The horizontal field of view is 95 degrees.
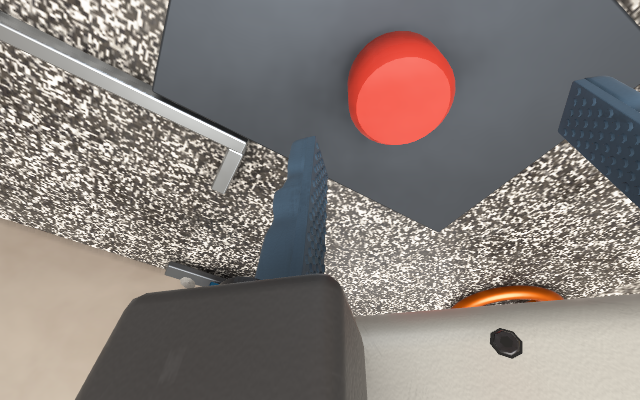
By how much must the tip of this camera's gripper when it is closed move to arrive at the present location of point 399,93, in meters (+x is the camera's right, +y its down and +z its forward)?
(0.038, -0.033, 0.015)

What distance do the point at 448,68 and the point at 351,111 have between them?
5.2 cm

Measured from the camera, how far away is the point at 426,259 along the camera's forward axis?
1.080 feet

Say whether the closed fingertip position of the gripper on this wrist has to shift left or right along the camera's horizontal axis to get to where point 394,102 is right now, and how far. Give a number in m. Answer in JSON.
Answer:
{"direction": "right", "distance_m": 0.037}

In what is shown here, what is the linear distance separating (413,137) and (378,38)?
0.185 feet

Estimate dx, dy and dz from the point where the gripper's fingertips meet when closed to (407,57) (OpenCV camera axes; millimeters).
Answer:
(39, -46, 4)

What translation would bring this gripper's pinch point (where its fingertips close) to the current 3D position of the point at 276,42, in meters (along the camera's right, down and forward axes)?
(-0.027, -0.071, 0.037)

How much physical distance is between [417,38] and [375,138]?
53mm

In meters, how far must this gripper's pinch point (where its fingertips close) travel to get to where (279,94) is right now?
0.081

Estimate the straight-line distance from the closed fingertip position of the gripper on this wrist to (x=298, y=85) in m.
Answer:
0.077

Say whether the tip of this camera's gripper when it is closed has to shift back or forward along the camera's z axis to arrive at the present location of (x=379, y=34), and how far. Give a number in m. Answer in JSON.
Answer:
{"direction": "forward", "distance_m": 0.032}

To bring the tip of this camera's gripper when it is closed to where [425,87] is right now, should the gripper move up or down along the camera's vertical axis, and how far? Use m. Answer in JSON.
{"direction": "up", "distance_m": 0.035}

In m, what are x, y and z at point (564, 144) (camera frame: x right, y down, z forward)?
(0.185, -0.042, 0.225)

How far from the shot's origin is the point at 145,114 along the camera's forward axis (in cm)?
22.4

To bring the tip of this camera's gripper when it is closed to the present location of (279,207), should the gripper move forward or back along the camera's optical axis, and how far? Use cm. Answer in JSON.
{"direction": "back", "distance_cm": 3.7}

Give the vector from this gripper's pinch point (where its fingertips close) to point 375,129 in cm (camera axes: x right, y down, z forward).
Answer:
(2.9, -1.9, 3.0)

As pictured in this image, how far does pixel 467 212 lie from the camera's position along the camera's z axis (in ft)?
0.910

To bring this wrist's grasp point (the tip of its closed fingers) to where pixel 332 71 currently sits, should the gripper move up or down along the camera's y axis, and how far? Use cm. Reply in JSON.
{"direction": "up", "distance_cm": 5.8}

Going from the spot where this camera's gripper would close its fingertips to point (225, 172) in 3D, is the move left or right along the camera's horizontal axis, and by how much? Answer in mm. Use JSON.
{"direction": "left", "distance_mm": 79}

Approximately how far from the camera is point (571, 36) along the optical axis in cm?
16.4
